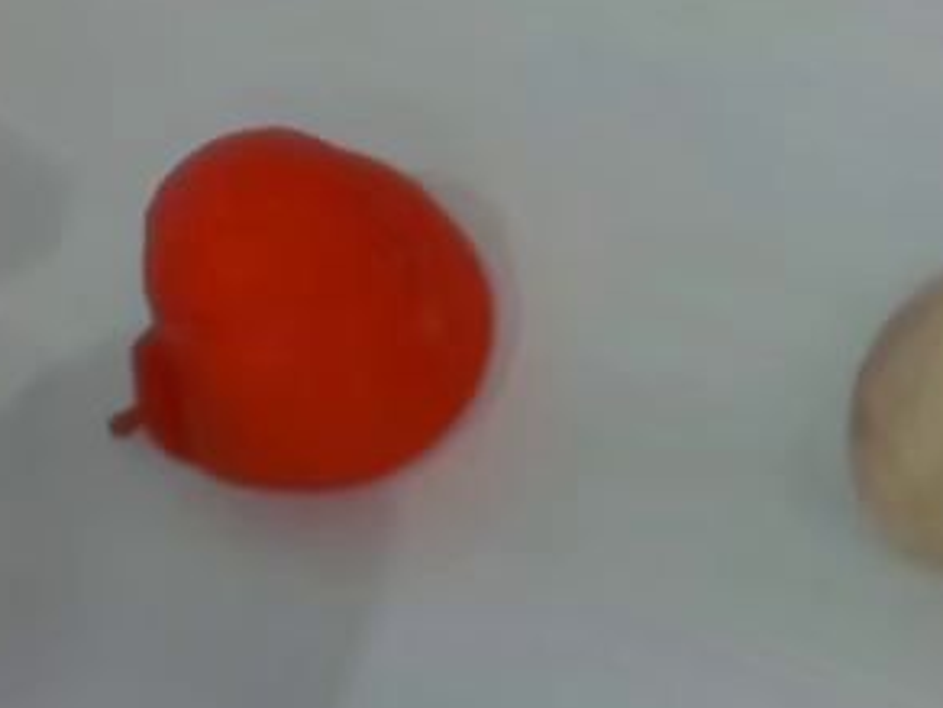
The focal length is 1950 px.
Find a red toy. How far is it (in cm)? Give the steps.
Location: (314, 344)
Edges: (145, 286), (489, 346)
Size in the image = sqrt((489 - 145)^2 + (346 - 286)^2) = 349 px
Actual size ≈ 7.3 cm
Depth = focal length * actual size / size in the image = 1950 * 7.3 / 349 = 40.8 cm
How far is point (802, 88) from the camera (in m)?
0.438
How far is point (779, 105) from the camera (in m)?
0.438
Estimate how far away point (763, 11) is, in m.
0.455
